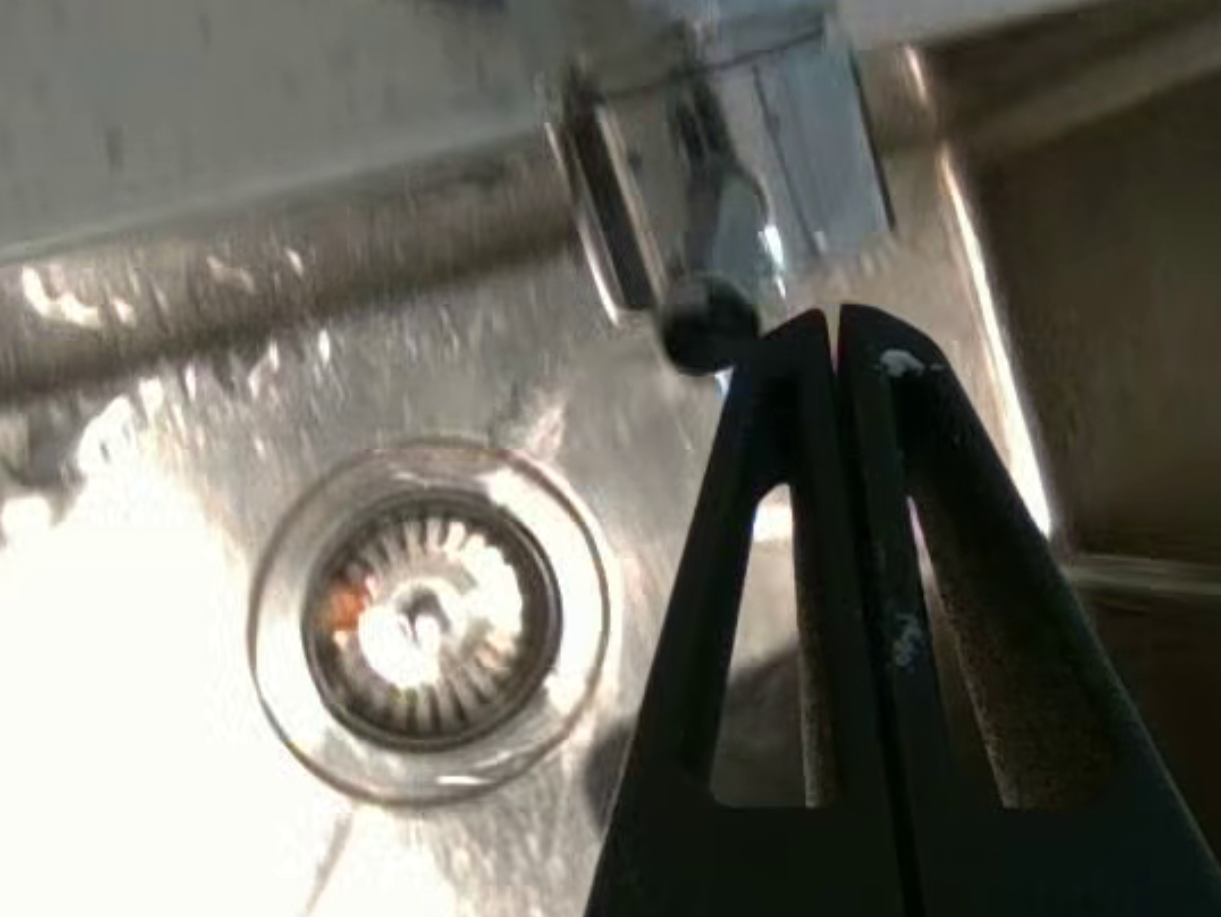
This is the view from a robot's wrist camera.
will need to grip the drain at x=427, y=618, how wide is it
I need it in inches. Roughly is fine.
5 inches

